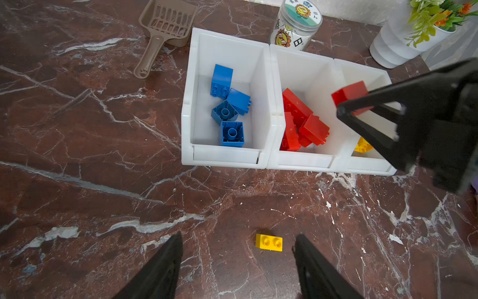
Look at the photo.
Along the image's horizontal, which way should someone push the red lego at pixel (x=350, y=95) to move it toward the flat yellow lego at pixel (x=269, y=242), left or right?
left
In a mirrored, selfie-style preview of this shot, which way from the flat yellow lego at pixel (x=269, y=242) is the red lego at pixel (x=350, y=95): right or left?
left
